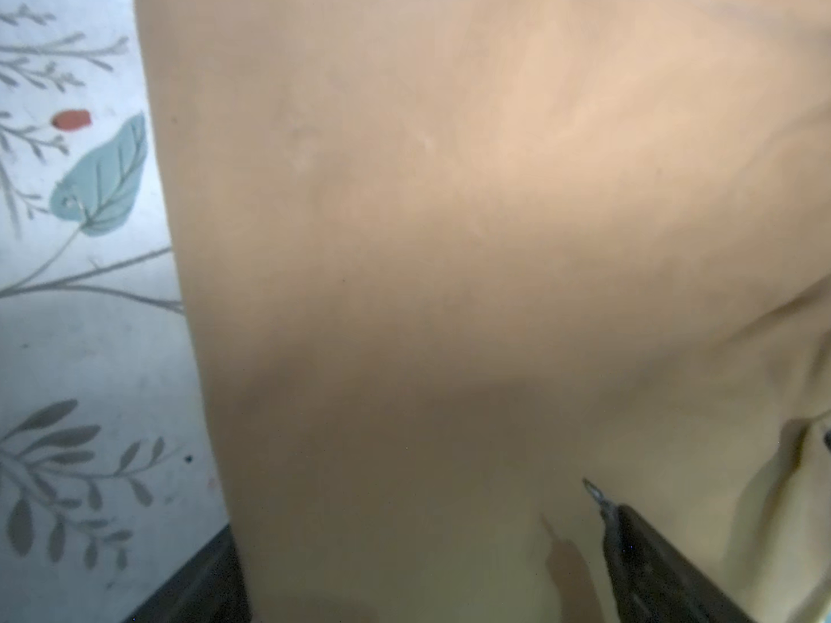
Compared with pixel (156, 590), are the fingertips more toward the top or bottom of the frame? The fingertips are closer to the top edge than pixel (156, 590).
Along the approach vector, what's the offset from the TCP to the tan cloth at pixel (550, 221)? 5.0cm or so.
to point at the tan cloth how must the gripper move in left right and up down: 3.5cm right and 5.9cm up.
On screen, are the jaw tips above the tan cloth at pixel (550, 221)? No.
